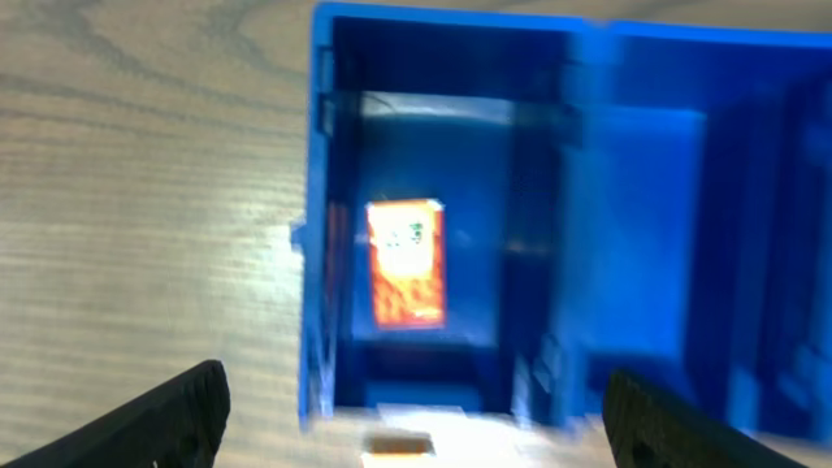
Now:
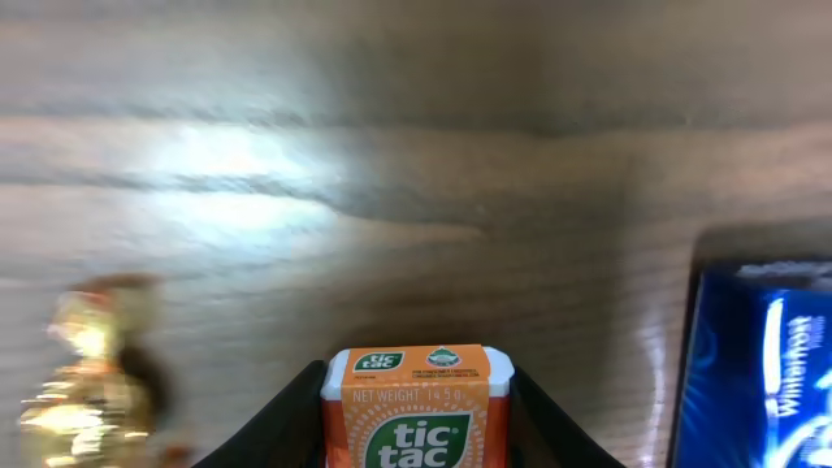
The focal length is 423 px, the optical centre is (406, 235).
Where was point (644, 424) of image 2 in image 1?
out of view
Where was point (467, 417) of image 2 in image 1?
on the gripper
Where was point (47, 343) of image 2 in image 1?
out of view
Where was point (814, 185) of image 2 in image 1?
out of view
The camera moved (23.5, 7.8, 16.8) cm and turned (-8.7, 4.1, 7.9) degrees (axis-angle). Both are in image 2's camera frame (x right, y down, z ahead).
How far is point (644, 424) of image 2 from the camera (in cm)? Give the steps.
Match in image 1: out of view, so can't triangulate
Depth ≈ 12.2 cm
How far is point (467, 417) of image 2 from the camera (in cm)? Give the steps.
Match in image 1: it moves with the camera, so can't triangulate
Depth ≈ 7.2 cm
